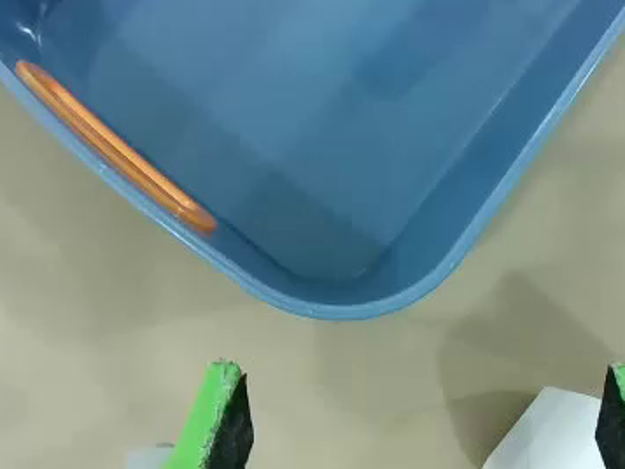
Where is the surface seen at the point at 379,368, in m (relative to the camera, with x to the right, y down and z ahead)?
(0.026, 0.054, 0.249)

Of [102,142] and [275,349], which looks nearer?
[102,142]

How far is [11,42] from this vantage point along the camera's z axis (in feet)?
0.642

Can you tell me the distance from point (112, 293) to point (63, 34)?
0.111 meters

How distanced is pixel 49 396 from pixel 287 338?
105 millimetres

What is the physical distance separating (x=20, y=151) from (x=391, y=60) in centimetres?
16.3

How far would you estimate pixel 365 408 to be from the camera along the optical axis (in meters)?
0.248

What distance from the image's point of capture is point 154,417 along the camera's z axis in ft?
0.813

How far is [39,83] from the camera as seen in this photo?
17.4 cm

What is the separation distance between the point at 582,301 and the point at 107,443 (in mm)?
208

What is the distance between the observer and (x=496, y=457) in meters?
0.246

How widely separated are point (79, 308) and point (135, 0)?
0.130m

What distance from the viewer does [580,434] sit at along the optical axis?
236 millimetres

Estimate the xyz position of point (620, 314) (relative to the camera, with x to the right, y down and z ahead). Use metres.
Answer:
(0.131, 0.036, 0.250)

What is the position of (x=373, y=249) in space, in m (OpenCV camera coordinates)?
(0.024, 0.006, 0.248)

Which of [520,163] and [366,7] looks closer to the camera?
[520,163]

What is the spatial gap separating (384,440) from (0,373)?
164 millimetres

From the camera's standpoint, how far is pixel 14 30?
0.227 meters

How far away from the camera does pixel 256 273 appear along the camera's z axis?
173 mm

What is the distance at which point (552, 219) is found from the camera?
252 millimetres

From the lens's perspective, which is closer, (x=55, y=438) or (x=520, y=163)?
(x=520, y=163)
